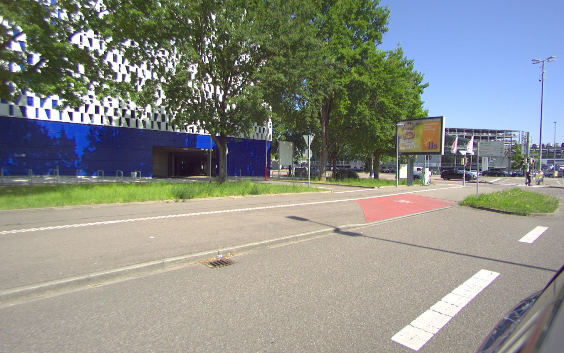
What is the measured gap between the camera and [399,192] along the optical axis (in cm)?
1778

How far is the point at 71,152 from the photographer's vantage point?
2361cm

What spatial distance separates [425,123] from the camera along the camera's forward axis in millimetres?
23035

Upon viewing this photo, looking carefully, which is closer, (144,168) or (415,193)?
(415,193)

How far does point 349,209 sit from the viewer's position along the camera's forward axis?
10845 millimetres

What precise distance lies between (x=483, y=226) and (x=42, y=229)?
11.1 meters

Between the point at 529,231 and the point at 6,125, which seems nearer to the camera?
the point at 529,231

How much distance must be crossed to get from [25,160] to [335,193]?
22667 mm

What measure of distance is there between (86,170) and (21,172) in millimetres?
4109

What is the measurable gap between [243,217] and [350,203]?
5865 millimetres

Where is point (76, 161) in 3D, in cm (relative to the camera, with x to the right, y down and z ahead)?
(-1651, -94, 2387)

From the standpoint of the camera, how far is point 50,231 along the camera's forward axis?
241 inches

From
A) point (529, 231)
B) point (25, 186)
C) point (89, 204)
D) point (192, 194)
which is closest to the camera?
point (529, 231)

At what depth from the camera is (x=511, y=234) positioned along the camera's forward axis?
716cm

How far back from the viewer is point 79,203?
29.8ft

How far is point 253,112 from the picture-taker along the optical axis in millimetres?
15846

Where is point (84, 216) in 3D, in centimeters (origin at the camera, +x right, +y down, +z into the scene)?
(-518, 112, 778)

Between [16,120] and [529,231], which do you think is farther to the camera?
[16,120]

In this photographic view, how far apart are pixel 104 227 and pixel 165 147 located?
94.4ft

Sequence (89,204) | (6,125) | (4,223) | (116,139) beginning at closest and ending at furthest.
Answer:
(4,223), (89,204), (6,125), (116,139)

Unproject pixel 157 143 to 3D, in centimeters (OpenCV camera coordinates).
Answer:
(-1184, -280, 2856)

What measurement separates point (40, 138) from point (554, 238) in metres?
29.2

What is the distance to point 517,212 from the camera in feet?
36.7
